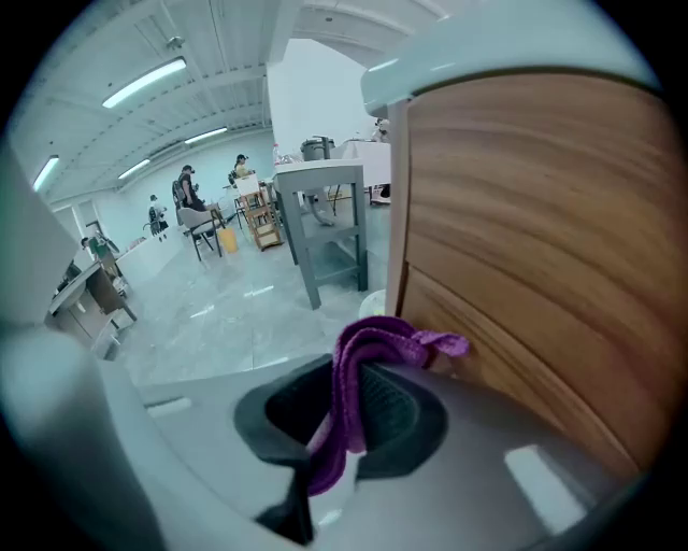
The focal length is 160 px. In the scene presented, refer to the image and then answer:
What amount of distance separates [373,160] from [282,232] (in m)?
1.54

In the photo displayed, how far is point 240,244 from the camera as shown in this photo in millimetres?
2243

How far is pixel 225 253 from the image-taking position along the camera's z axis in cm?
203.8

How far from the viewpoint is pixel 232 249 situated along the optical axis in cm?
204.8

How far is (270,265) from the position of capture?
1560 millimetres

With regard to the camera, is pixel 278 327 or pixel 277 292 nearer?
pixel 278 327

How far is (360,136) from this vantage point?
2.77 metres

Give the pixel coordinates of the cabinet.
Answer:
(527, 249)

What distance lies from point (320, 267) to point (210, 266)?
1.77 meters

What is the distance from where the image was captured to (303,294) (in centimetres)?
113.5

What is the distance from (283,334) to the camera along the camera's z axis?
0.87 meters

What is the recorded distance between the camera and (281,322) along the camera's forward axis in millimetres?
942

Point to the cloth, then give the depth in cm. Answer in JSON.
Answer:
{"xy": [349, 413], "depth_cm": 8.5}

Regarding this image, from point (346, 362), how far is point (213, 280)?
6.438 ft

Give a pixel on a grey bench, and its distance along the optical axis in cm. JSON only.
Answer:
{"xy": [323, 226], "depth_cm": 94.4}

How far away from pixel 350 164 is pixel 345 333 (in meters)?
0.80

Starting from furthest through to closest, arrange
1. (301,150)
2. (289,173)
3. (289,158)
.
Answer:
1. (301,150)
2. (289,158)
3. (289,173)

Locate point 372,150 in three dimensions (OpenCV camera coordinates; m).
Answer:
(0.230, -1.072, 1.164)

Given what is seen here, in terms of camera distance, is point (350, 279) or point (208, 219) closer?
point (350, 279)

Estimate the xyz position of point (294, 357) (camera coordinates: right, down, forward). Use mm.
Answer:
(-259, 412, 746)
